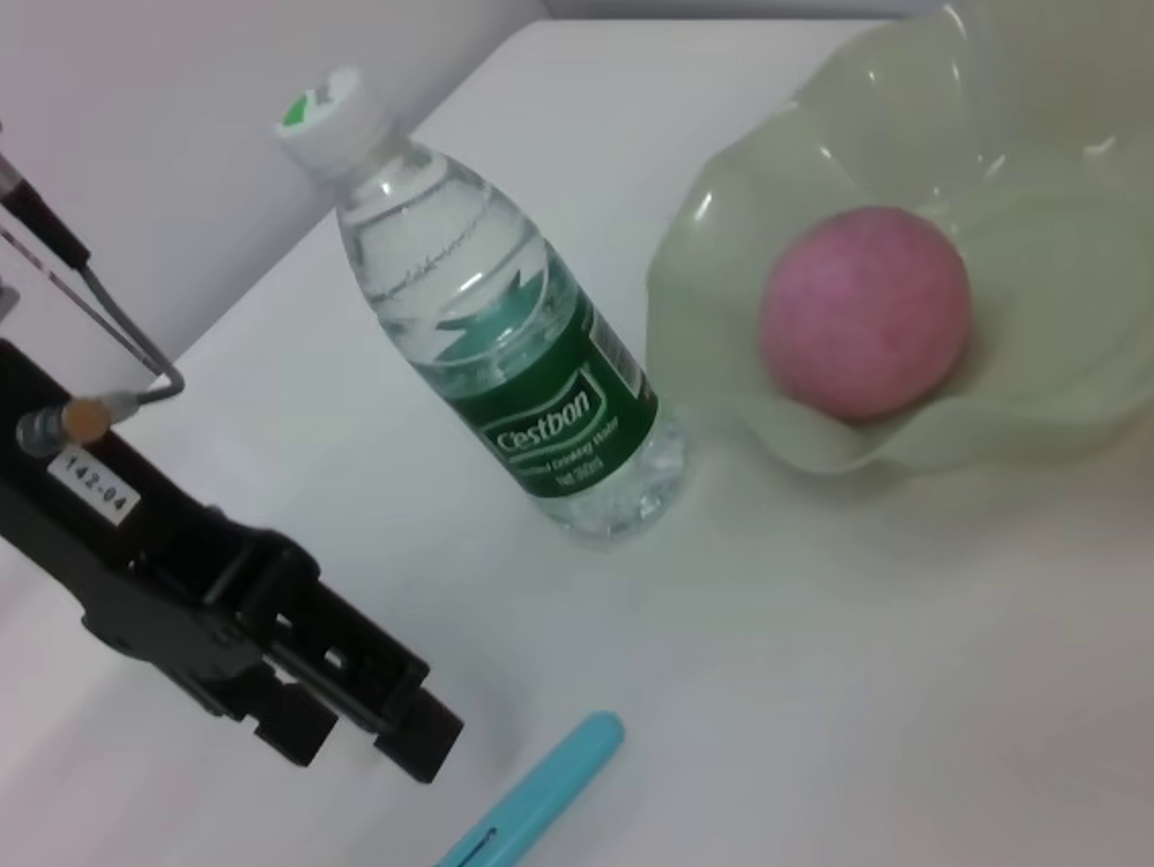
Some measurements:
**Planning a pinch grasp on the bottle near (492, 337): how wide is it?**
58 millimeters

